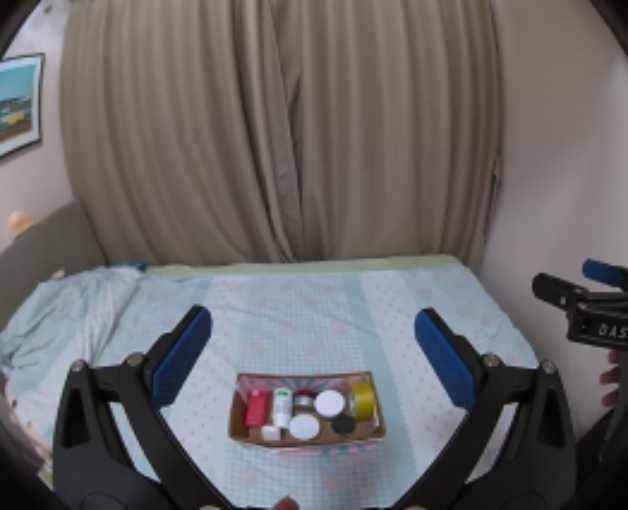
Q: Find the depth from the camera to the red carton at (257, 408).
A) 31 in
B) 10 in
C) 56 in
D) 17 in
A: D) 17 in
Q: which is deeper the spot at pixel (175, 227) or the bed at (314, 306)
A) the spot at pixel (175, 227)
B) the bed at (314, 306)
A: A) the spot at pixel (175, 227)
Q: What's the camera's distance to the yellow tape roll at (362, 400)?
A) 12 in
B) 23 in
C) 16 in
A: C) 16 in
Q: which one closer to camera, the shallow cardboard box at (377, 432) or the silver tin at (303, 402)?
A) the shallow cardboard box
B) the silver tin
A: A) the shallow cardboard box
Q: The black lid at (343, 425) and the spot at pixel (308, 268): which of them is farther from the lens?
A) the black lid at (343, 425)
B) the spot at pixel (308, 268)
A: B) the spot at pixel (308, 268)
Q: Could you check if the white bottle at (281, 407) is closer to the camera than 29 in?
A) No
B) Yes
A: B) Yes
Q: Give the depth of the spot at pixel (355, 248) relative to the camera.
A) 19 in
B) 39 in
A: B) 39 in
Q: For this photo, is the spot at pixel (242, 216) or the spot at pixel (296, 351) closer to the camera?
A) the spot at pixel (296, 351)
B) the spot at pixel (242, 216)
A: A) the spot at pixel (296, 351)
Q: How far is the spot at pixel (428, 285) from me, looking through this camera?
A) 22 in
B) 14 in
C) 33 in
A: C) 33 in
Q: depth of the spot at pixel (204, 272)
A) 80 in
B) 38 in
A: B) 38 in
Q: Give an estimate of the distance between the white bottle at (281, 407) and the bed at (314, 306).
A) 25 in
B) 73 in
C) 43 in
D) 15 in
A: D) 15 in
